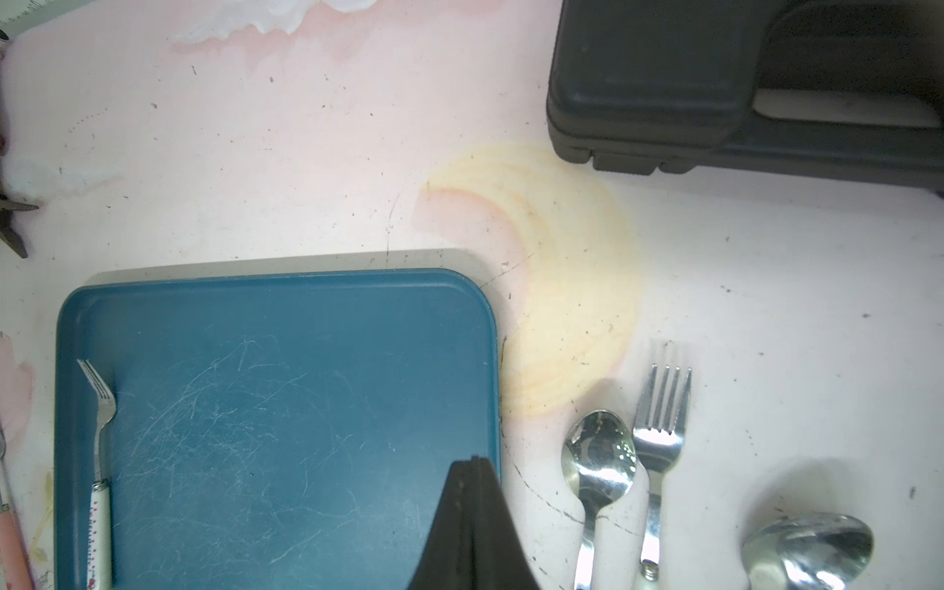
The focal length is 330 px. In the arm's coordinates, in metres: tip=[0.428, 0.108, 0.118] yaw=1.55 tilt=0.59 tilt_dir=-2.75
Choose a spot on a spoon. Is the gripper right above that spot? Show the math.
Spoon: at (598, 453)
Going straight down, the gripper lands at: (513, 397)
Error right in the picture ≈ 0.044 m
Error up in the picture ≈ -0.018 m
Picture right, in the arm's axes = (cos(yaw), sin(yaw)) = (cos(1.55), sin(1.55)) = (0.021, 1.000)
Picture up, in the arm's axes = (-sin(yaw), cos(yaw)) = (-1.000, 0.021)
Move = error right × picture right + error up × picture up = 0.044 × (0.021, 1.000) + (-0.018) × (-1.000, 0.021) = (0.019, 0.044) m
Target = tip + move = (0.428, 0.108) + (0.019, 0.044) = (0.447, 0.152) m
Length of the move = √(0.019² + 0.044²) = 0.048 m
Lined up (within 0.02 m)? 0.048 ≥ 0.02, so no
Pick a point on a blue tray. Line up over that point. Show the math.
Blue tray: at (306, 394)
Going straight down, the gripper lands at: (513, 397)
Error right in the picture ≈ -0.140 m
Error up in the picture ≈ -0.008 m
Picture right, in the arm's axes = (cos(yaw), sin(yaw)) = (cos(1.55), sin(1.55)) = (0.021, 1.000)
Picture up, in the arm's axes = (-sin(yaw), cos(yaw)) = (-1.000, 0.021)
Move = error right × picture right + error up × picture up = -0.140 × (0.021, 1.000) + (-0.008) × (-1.000, 0.021) = (0.005, -0.140) m
Target = tip + move = (0.428, 0.108) + (0.005, -0.140) = (0.433, -0.032) m
Length of the move = √(0.005² + (-0.140)²) = 0.140 m
Already lined up (within 0.02 m)? 0.140 ≥ 0.02, so no
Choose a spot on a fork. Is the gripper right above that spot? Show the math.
Fork: at (100, 507)
Going straight down, the gripper lands at: (513, 397)
Error right in the picture ≈ -0.330 m
Error up in the picture ≈ -0.104 m
Picture right, in the arm's axes = (cos(yaw), sin(yaw)) = (cos(1.55), sin(1.55)) = (0.021, 1.000)
Picture up, in the arm's axes = (-sin(yaw), cos(yaw)) = (-1.000, 0.021)
Move = error right × picture right + error up × picture up = -0.330 × (0.021, 1.000) + (-0.104) × (-1.000, 0.021) = (0.097, -0.332) m
Target = tip + move = (0.428, 0.108) + (0.097, -0.332) = (0.525, -0.224) m
Length of the move = √(0.097² + (-0.332)²) = 0.346 m
Lined up (within 0.02 m)? 0.346 ≥ 0.02, so no
